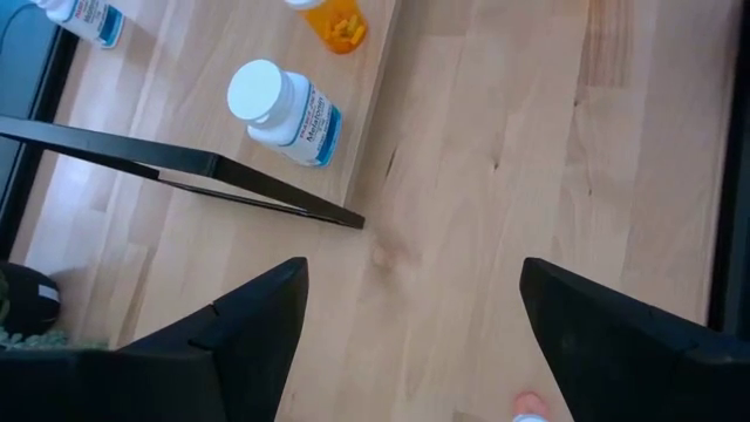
With a tolerance of 4 centimetres, is the gripper pointed at the white bottle at (287, 111)? Reply YES or NO.

NO

sideways + vertical offset from gripper axis to the black frame rail at (125, 154)

The planar move that aligns the end effector with the black frame rail at (125, 154) is 13.1 centimetres to the left and 2.1 centimetres up.

If the hand keeps moving straight where it points, how far until the fingertips are level with the black frame rail at (125, 154)?

Moving straight along its axis, the tool tip reaches the level of the black frame rail at (125, 154) after 8.2 centimetres.

